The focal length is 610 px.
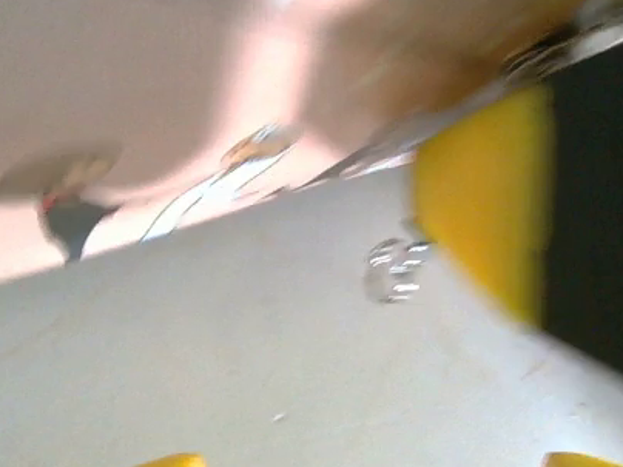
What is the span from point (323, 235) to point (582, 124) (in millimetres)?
95

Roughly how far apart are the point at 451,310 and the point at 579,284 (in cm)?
11.0

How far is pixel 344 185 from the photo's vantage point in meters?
0.174

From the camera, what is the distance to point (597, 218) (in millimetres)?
75

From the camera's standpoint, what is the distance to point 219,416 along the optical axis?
0.434ft

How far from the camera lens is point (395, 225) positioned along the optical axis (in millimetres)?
183

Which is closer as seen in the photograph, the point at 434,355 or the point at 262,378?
the point at 262,378

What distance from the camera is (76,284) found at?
123 mm

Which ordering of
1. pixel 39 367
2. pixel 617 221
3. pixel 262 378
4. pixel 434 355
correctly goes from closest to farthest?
1. pixel 617 221
2. pixel 39 367
3. pixel 262 378
4. pixel 434 355

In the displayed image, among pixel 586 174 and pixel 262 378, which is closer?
pixel 586 174

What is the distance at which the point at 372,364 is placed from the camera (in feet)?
0.531

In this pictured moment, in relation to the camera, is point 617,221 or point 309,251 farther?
point 309,251

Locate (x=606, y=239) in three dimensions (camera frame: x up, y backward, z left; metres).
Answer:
(-0.001, -0.075, -0.038)

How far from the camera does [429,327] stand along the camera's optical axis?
179 mm

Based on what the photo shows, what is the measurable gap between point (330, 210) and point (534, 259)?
0.090 metres

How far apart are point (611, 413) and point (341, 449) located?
135 mm

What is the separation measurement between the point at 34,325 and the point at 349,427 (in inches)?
3.03

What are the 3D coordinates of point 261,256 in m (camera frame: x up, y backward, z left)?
(-0.006, -0.151, 0.012)

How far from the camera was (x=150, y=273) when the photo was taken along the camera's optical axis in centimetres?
13.3

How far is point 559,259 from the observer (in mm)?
80

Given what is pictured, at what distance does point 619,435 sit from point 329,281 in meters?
0.147

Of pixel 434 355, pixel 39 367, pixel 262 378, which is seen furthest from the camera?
pixel 434 355

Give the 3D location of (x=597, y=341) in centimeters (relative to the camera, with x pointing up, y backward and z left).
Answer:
(-1.4, -7.7, -3.8)
